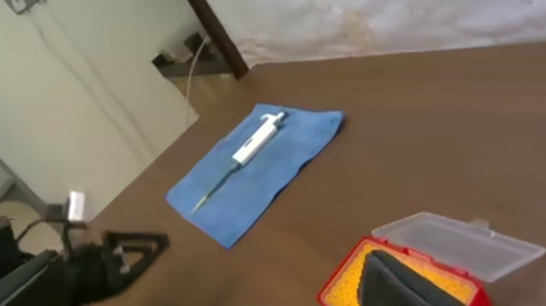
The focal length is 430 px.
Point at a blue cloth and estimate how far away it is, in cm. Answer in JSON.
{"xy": [224, 218], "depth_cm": 72.2}
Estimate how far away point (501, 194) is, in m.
0.447
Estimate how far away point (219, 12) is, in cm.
119.2
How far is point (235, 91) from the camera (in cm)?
116.5
